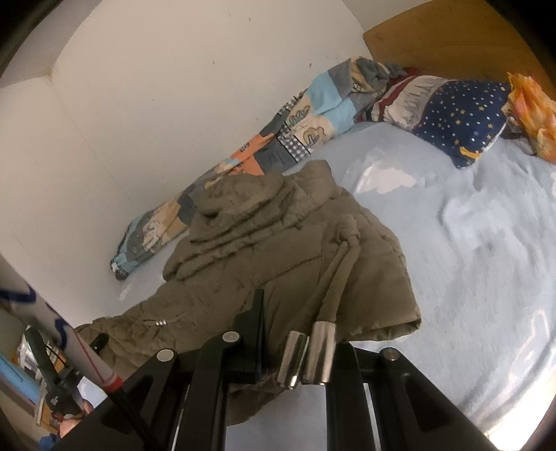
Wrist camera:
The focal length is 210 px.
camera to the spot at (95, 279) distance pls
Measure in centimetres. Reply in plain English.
Roughly 88 centimeters.
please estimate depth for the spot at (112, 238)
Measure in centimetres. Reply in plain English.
Roughly 111 centimeters.
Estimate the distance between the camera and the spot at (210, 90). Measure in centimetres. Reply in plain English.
It's roughly 98 centimeters from the lens.
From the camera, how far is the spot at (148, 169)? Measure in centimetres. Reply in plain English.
I'd estimate 124 centimeters.
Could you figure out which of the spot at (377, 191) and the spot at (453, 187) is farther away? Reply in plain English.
Probably the spot at (377, 191).
